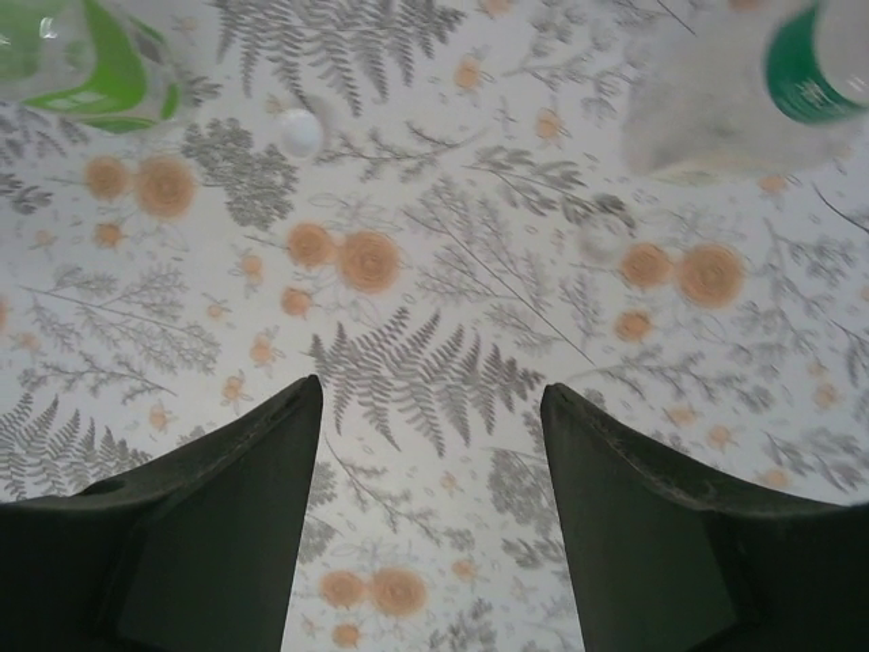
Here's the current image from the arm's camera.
If the green bottle at pixel [95, 63] slid into the white cap at pixel [299, 129], which way would the white cap at pixel [299, 129] get knocked from the camera's view, right or left?
right
Suppose the green bottle at pixel [95, 63] gets towed away from the white cap at pixel [299, 129]. Which side of the green bottle at pixel [95, 63] is at the front, right or left?
left
